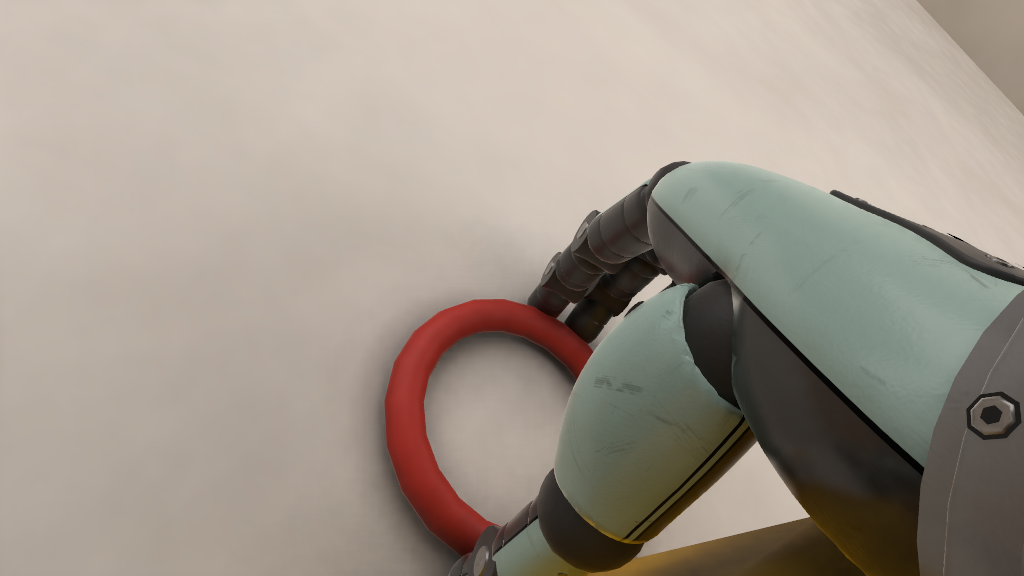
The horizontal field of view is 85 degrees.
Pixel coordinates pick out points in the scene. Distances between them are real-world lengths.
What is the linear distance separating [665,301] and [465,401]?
0.350 feet

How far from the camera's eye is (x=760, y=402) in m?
0.07

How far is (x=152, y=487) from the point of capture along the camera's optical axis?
131 millimetres

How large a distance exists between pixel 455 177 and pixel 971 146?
93.5cm

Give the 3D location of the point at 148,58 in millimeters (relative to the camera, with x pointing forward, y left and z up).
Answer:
(192, 125, 79)

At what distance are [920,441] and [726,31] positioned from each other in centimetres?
56.4

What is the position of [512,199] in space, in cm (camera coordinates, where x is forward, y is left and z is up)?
(24.8, 0.0, 4.0)

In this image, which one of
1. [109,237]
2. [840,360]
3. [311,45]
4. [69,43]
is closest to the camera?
[840,360]

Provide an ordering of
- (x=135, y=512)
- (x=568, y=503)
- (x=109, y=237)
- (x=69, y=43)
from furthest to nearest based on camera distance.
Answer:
(x=69, y=43) > (x=109, y=237) > (x=135, y=512) > (x=568, y=503)

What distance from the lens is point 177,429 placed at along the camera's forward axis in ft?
0.46

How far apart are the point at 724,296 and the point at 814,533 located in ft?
0.16

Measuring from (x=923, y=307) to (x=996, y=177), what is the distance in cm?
100.0

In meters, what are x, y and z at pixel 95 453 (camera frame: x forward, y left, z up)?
(0.129, 0.097, -0.038)

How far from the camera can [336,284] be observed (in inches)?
7.19

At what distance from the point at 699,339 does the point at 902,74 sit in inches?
39.69

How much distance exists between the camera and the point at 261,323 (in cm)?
16.4

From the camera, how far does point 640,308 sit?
0.10m

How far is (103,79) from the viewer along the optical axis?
0.588ft

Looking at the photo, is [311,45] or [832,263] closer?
[832,263]

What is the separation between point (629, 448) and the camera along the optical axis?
91mm

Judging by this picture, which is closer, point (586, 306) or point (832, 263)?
point (832, 263)

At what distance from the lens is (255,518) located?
13.8cm

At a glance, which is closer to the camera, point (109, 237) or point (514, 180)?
point (109, 237)
